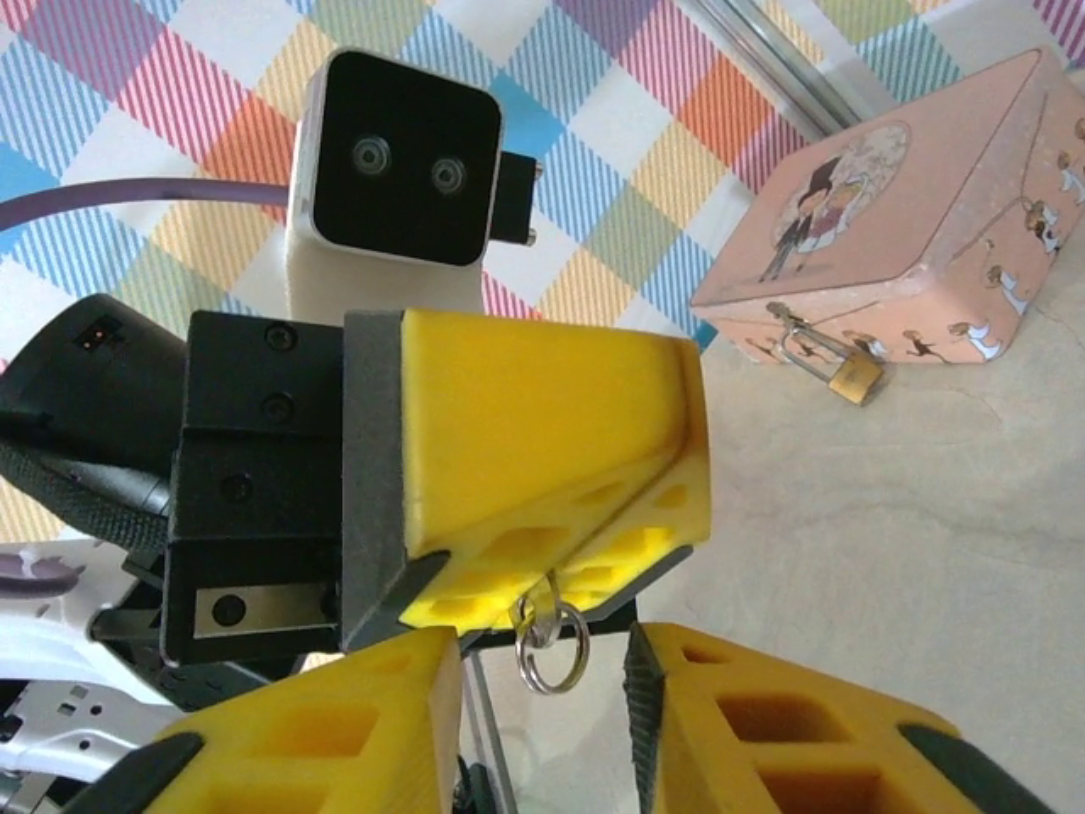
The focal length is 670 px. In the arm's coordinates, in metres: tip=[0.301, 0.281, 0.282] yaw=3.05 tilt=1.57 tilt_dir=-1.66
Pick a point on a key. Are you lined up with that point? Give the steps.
Key: at (543, 597)
Where the gripper would land if lowered straight down: (545, 660)
Gap right in the picture ≈ 0.002 m
Gap up in the picture ≈ 0.010 m
Picture right, in the arm's axes = (cos(yaw), sin(yaw)) = (cos(3.05), sin(3.05)) = (-0.996, 0.091)
Picture up, in the arm's axes = (-sin(yaw), cos(yaw)) = (-0.091, -0.996)
Move = gap right * picture right + gap up * picture up = 0.002 * (-0.996, 0.091) + 0.010 * (-0.091, -0.996) = (-0.003, -0.010) m
Target = tip + move = (0.301, 0.281) + (-0.003, -0.010) = (0.298, 0.271) m
Length of the move = sqrt((-0.003)^2 + (-0.010)^2) = 0.010 m
Lined up (within 0.02 m)? 0.010 < 0.02, so yes
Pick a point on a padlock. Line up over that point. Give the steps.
Padlock: at (845, 368)
Where the gripper would land if lowered straight down: (545, 660)
Gap right in the picture ≈ 0.057 m
Gap up in the picture ≈ 0.365 m
Picture right, in the arm's axes = (cos(yaw), sin(yaw)) = (cos(3.05), sin(3.05)) = (-0.996, 0.091)
Picture up, in the arm's axes = (-sin(yaw), cos(yaw)) = (-0.091, -0.996)
Move = gap right * picture right + gap up * picture up = 0.057 * (-0.996, 0.091) + 0.365 * (-0.091, -0.996) = (-0.090, -0.358) m
Target = tip + move = (0.301, 0.281) + (-0.090, -0.358) = (0.211, -0.077) m
Length of the move = sqrt((-0.090)^2 + (-0.358)^2) = 0.369 m
Already lined up (within 0.02 m)? 0.369 >= 0.02, so no
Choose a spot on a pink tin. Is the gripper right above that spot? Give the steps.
Pink tin: at (882, 236)
Where the gripper would land if lowered straight down: (545, 660)
Gap right in the picture ≈ 0.128 m
Gap up in the picture ≈ 0.352 m
Picture right, in the arm's axes = (cos(yaw), sin(yaw)) = (cos(3.05), sin(3.05)) = (-0.996, 0.091)
Picture up, in the arm's axes = (-sin(yaw), cos(yaw)) = (-0.091, -0.996)
Move = gap right * picture right + gap up * picture up = 0.128 * (-0.996, 0.091) + 0.352 * (-0.091, -0.996) = (-0.160, -0.339) m
Target = tip + move = (0.301, 0.281) + (-0.160, -0.339) = (0.141, -0.058) m
Length of the move = sqrt((-0.160)^2 + (-0.339)^2) = 0.375 m
Lined up (within 0.02 m)? 0.375 >= 0.02, so no
